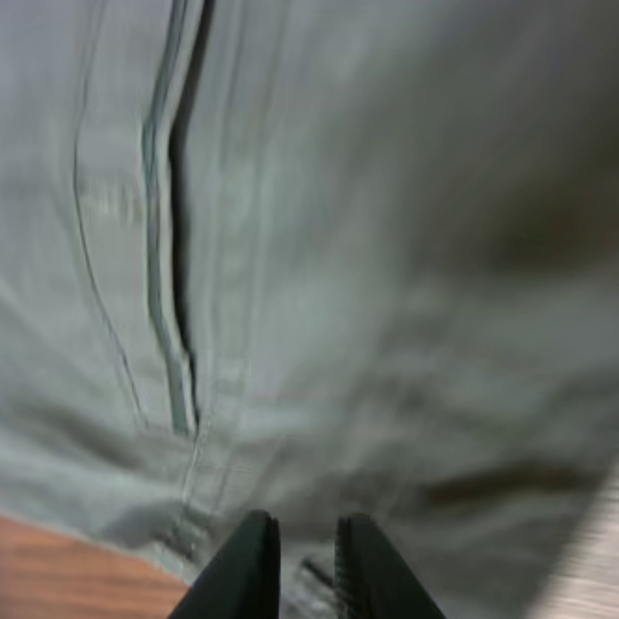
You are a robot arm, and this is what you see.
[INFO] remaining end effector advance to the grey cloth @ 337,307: 0.074 m.
